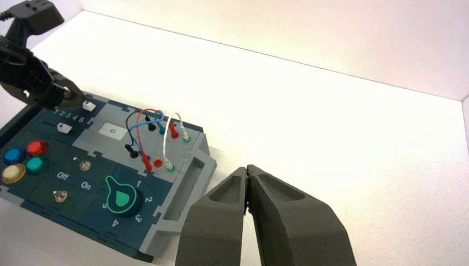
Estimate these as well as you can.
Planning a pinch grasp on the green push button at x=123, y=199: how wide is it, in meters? 0.05 m.
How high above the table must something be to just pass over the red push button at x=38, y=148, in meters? 0.10 m.
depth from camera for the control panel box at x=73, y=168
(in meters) 0.38 m.
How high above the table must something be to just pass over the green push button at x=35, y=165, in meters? 0.09 m.
